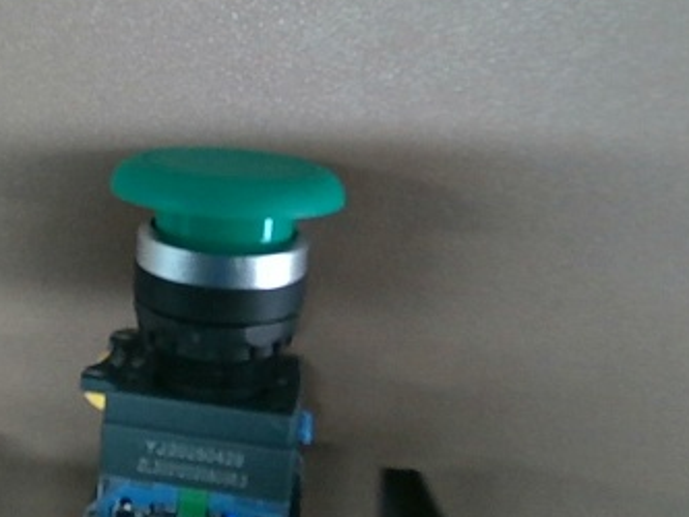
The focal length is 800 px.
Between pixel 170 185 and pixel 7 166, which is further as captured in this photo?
pixel 7 166

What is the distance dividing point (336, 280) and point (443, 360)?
0.026 metres

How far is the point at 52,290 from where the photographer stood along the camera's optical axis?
0.505 ft

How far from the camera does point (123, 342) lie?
0.142 m

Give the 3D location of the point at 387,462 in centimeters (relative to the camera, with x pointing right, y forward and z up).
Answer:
(0.8, 16.4, -4.0)

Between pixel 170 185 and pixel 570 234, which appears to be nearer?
pixel 170 185

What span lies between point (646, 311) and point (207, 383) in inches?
3.28

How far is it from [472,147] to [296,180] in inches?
1.47

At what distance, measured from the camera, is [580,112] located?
15.1 cm

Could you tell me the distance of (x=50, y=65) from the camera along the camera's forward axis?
0.476ft

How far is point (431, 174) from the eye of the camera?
6.00 inches

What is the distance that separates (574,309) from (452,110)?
44 mm

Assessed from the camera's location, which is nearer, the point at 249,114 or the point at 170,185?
the point at 170,185

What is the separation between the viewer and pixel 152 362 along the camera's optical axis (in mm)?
136

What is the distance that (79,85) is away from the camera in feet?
0.479

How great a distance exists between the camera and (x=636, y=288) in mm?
158

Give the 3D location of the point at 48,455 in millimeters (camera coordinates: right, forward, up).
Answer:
(-61, 161, -41)

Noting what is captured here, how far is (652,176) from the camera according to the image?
0.154 metres

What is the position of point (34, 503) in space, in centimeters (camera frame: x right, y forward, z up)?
(-6.5, 16.3, -5.1)

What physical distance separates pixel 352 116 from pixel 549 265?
46mm
